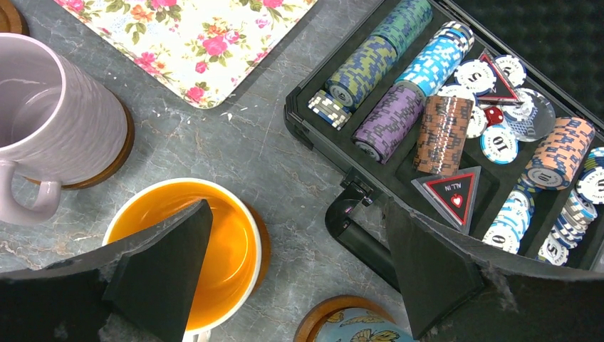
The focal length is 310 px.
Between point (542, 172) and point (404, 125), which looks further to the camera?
point (542, 172)

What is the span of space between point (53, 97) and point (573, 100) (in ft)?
1.708

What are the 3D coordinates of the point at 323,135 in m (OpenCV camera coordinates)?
(0.021, -0.033, 0.282)

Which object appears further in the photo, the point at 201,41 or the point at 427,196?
the point at 201,41

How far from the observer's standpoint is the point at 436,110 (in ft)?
0.882

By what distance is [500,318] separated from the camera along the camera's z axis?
0.064m

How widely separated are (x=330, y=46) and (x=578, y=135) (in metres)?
0.270

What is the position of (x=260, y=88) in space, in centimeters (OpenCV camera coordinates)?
(-4.4, -9.2, 33.9)

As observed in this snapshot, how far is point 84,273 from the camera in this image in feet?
0.208

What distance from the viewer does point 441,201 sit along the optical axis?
289 millimetres

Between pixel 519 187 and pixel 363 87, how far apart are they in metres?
0.196

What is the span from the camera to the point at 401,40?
30.0cm

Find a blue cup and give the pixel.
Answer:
(360, 332)

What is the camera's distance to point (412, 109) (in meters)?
0.283

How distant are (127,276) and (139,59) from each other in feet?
1.022

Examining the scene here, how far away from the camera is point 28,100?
268mm

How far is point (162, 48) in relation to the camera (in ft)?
1.079

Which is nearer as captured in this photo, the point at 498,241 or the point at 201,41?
the point at 498,241
